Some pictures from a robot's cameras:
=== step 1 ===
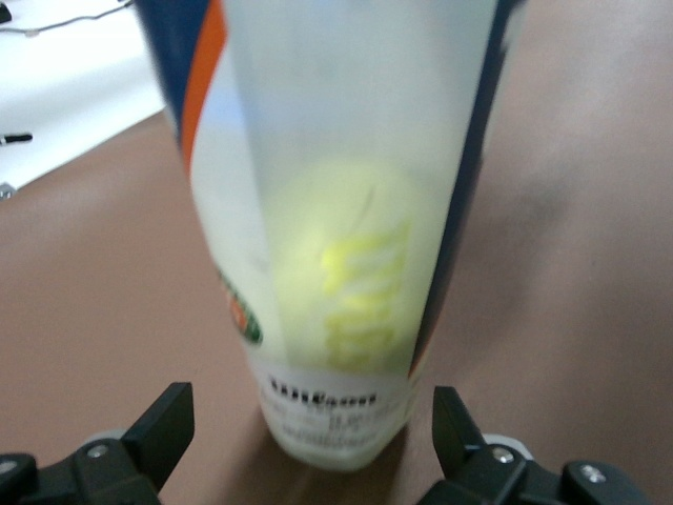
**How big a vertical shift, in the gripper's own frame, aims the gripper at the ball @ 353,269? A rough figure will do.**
7 cm up

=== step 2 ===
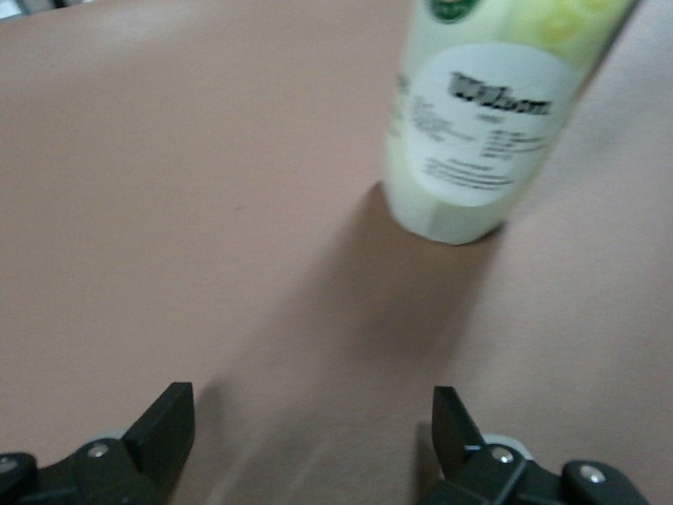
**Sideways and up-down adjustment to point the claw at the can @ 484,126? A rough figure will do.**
6 cm to the right, 11 cm up

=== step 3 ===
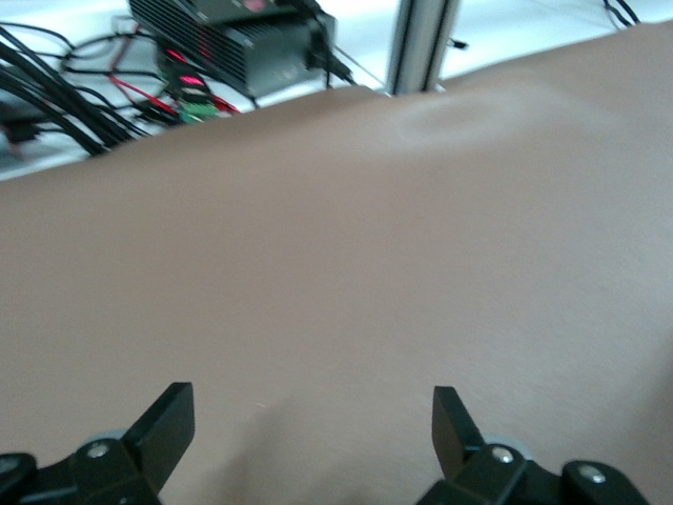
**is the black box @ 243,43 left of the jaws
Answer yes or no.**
yes

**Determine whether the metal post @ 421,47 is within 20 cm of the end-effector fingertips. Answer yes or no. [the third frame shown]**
no

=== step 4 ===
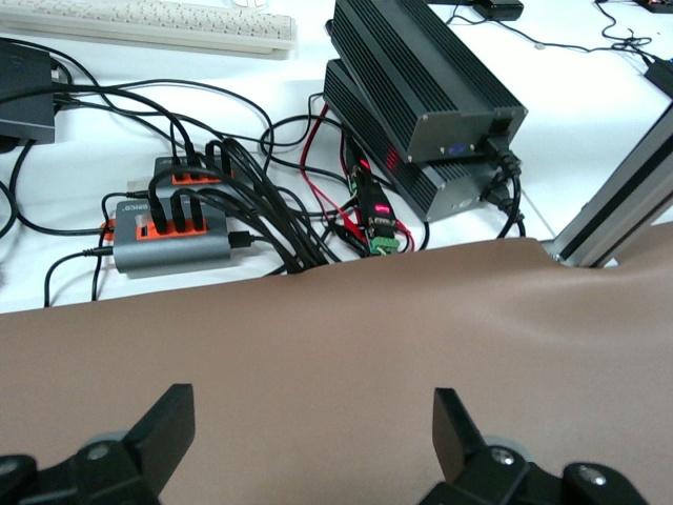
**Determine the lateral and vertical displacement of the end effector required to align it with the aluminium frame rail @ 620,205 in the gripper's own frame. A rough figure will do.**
25 cm to the right, 9 cm up

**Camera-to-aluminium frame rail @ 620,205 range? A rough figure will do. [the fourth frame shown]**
roughly 35 cm

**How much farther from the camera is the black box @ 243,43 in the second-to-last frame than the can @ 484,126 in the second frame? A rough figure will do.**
23 cm

